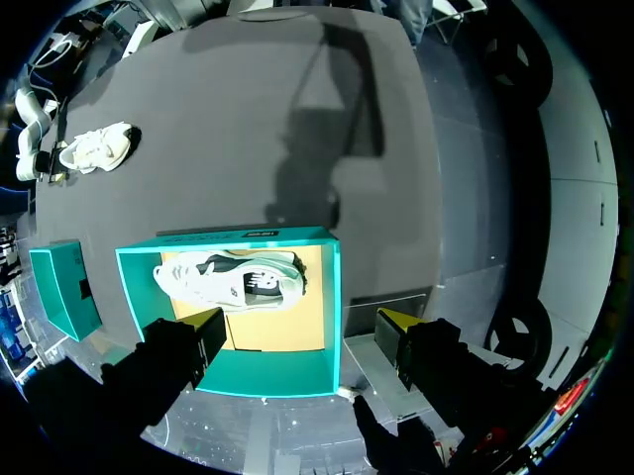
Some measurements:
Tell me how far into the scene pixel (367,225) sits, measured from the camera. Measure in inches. Roughly 16.0 inches
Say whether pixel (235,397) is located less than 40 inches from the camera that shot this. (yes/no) Yes
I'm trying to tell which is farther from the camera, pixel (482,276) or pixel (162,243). Pixel (482,276)
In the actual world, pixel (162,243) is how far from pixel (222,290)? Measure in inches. Roughly 4.9 inches
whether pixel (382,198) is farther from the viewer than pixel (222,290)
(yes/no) Yes
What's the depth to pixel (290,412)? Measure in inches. Roughly 19.2 inches
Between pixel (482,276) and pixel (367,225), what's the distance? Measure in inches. Roughly 67.4 inches
